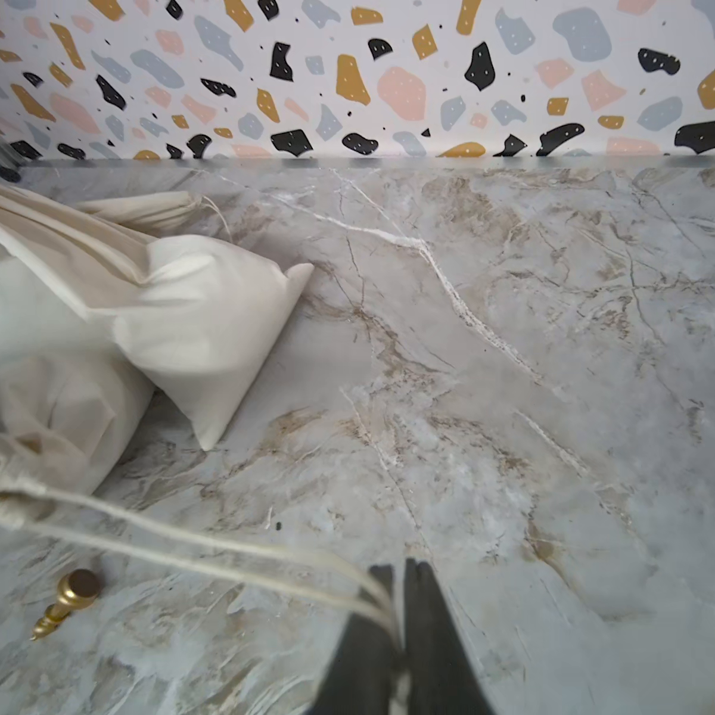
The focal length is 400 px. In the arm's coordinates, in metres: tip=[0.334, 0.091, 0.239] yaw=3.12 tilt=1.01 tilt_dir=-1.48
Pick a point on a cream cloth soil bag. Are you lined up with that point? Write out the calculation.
Cream cloth soil bag: pixel (189, 301)
Going straight down, the gripper lands at: (453, 604)
Error right in the image ≈ -0.199 m
Error up in the image ≈ 0.196 m
Image right, in the arm's axes = (cos(yaw), sin(yaw)) = (cos(3.12), sin(3.12)) = (-1.000, 0.022)
Image up, in the arm's axes = (-sin(yaw), cos(yaw)) = (-0.022, -1.000)
Move = error right × image right + error up × image up = -0.199 × (-1.000, 0.022) + 0.196 × (-0.022, -1.000) = (0.195, -0.200) m
Goal = tip + move = (0.334, 0.091) + (0.195, -0.200) = (0.529, -0.109) m
Distance to move = √(0.195² + (-0.200)²) = 0.279 m
Lined up (within 0.02 m)? 0.279 ≥ 0.02, so no
